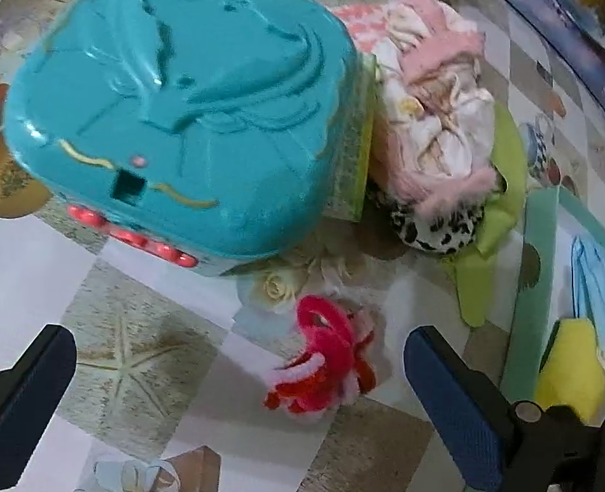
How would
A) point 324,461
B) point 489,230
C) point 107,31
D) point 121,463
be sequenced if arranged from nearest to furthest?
point 107,31, point 121,463, point 324,461, point 489,230

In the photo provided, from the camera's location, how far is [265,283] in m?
0.167

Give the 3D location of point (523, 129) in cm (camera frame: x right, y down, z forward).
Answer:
(18.2, -8.7, 26.8)

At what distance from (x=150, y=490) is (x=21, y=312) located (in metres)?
0.091

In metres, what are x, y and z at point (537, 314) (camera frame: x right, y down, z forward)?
(0.139, 0.041, 0.197)

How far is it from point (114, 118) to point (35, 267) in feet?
0.320

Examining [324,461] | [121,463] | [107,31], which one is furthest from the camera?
[324,461]

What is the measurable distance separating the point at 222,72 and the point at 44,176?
4.5 centimetres

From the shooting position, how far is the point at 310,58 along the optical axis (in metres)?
0.089

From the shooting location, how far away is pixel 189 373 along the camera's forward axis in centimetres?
14.7

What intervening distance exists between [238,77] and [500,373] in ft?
0.725

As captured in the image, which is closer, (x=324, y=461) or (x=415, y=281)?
(x=324, y=461)

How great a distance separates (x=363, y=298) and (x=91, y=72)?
0.149m

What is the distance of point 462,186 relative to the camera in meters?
0.143

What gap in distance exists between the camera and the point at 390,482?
0.170m

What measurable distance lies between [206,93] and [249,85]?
0.033ft

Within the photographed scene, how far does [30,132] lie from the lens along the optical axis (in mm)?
63

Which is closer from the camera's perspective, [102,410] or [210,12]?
[210,12]

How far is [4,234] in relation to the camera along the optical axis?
12.6 cm

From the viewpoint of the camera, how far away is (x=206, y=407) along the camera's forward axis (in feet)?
0.480

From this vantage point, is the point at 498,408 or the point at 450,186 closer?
the point at 498,408

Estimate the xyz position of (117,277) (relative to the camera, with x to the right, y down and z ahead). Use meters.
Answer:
(-0.073, 0.014, 0.143)

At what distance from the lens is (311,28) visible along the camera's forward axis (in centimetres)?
9.3
